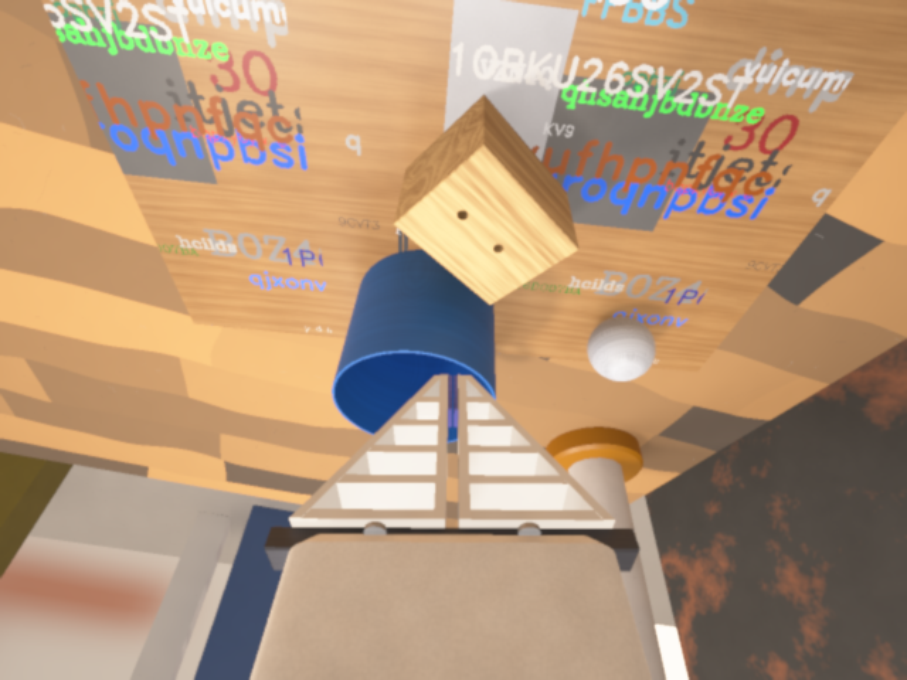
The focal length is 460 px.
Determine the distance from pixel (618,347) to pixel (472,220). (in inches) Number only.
5.5
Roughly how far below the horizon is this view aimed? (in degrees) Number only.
42
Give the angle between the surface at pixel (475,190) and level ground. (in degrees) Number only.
0
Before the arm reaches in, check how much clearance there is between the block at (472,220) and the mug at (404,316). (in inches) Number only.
0.7
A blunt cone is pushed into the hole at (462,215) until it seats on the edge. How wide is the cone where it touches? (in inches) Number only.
0.2
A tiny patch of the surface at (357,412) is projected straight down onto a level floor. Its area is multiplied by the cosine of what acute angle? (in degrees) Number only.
90
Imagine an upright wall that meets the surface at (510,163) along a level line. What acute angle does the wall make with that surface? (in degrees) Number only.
1
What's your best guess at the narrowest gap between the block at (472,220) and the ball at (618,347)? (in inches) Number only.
3.5
